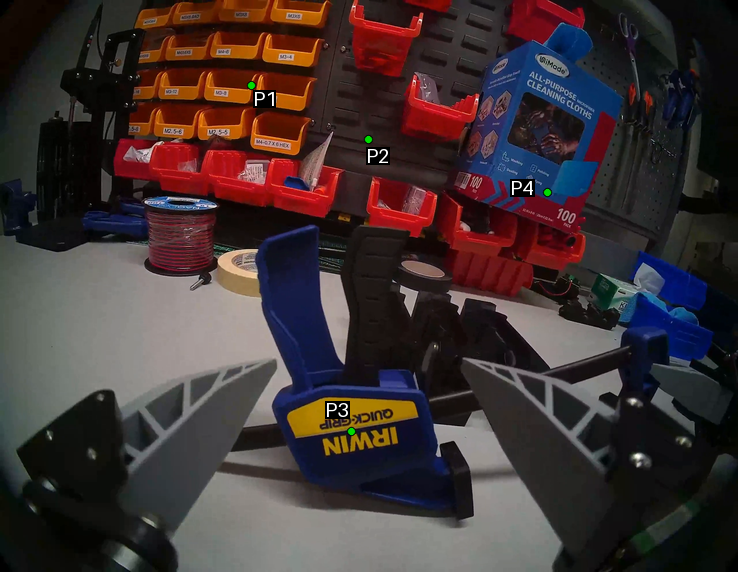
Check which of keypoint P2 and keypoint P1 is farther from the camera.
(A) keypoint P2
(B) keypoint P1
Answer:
(A) keypoint P2
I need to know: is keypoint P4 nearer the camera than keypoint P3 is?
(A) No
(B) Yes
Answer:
(A) No
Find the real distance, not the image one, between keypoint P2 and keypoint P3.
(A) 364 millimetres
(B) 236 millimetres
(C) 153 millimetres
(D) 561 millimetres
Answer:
(D) 561 millimetres
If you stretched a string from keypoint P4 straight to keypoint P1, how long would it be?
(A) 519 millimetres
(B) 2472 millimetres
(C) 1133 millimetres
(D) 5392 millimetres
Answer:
(A) 519 millimetres
